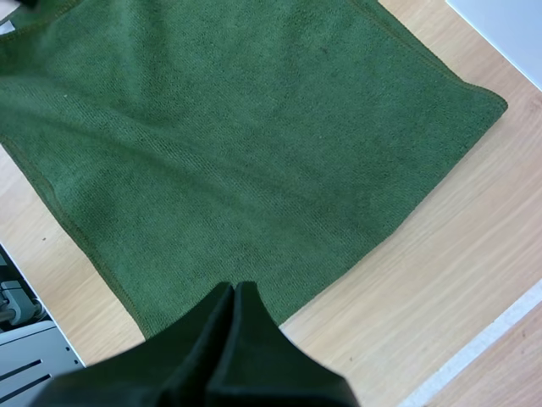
Prompt: Please report the distance between the lens and the spot at pixel (500, 275).
1: 0.154 metres 2: 0.260 metres
Response: 2

Prompt: which is nearer, the spot at pixel (279, 366) or the towel located at (238, 144)
1: the towel located at (238, 144) 2: the spot at pixel (279, 366)
Response: 2

Prompt: In this picture, how far from the camera is the spot at pixel (74, 303)?
1: 0.284 metres 2: 0.700 metres 3: 0.446 metres
Response: 1

Prompt: quick q: the spot at pixel (469, 231) under 0.1 metres from the cam?
1: Yes 2: No
Response: 2

